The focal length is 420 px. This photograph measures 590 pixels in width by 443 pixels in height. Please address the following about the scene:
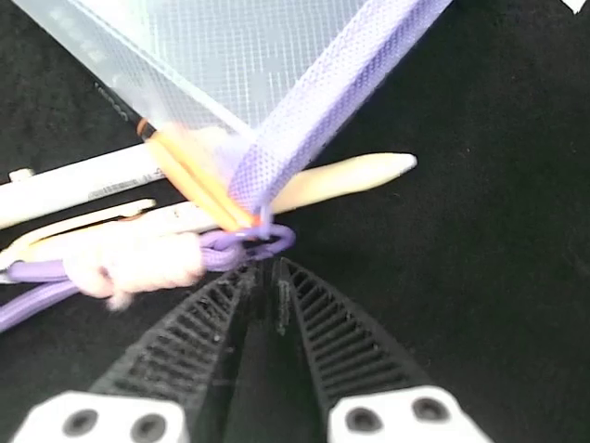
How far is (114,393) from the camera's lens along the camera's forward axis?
0.273 feet

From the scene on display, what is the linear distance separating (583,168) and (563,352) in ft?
0.210

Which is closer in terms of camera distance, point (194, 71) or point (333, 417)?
point (333, 417)

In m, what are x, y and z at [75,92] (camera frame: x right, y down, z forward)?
(-0.075, -0.044, 0.144)

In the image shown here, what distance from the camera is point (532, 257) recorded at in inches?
5.73

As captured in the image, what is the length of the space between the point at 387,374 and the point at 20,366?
0.379ft

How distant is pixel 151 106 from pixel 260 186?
47 mm

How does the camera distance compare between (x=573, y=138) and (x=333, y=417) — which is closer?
(x=333, y=417)

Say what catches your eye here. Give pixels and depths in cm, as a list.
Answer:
- pouch (213,64): 14.5 cm

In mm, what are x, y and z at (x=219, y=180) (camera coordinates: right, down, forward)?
(-23, -12, 125)

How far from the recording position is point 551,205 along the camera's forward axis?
0.483 ft

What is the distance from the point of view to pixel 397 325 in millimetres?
140

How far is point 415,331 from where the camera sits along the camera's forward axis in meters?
0.140

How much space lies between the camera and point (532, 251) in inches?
5.73

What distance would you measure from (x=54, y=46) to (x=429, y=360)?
6.56 inches

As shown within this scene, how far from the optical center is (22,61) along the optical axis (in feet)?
0.473

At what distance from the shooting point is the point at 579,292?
14.5 cm
